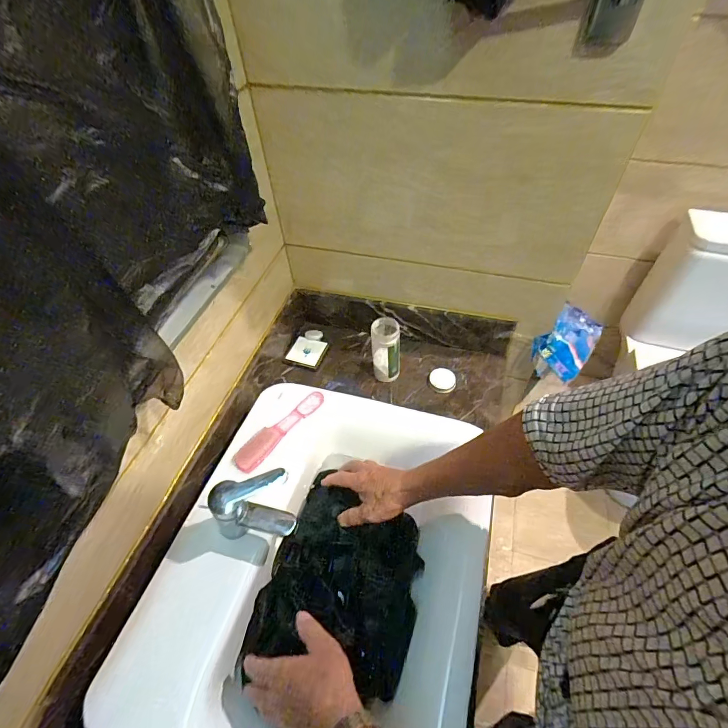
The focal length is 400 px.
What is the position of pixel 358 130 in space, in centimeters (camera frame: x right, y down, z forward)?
(-0.9, -40.3, 68.6)

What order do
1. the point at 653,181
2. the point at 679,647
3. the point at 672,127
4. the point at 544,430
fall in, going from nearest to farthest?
the point at 679,647
the point at 544,430
the point at 672,127
the point at 653,181

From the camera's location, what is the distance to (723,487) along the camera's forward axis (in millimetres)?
239

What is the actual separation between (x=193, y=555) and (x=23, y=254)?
1.477 feet

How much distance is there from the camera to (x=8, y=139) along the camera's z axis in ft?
1.10

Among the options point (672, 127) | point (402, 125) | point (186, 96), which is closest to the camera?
point (186, 96)

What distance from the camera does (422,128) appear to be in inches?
25.69

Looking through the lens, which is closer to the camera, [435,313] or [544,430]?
[544,430]

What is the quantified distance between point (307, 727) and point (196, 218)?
60.4 centimetres

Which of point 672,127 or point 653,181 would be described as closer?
point 672,127

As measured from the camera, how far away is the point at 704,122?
1.01m

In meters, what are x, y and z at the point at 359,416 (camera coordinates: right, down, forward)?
(-0.008, 0.097, 0.734)

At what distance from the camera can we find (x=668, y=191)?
3.763ft

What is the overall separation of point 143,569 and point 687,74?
59.06 inches

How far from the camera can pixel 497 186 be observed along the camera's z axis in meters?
0.69

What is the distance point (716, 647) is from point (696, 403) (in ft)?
0.49

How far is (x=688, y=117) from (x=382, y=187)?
855 millimetres

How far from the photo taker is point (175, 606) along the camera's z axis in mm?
557

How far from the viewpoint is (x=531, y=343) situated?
0.93 m

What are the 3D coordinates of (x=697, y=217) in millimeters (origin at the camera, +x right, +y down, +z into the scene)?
(935, -411, 1118)

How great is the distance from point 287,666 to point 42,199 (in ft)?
1.82

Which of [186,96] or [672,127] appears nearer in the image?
[186,96]

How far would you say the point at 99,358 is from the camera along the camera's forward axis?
46.1 cm
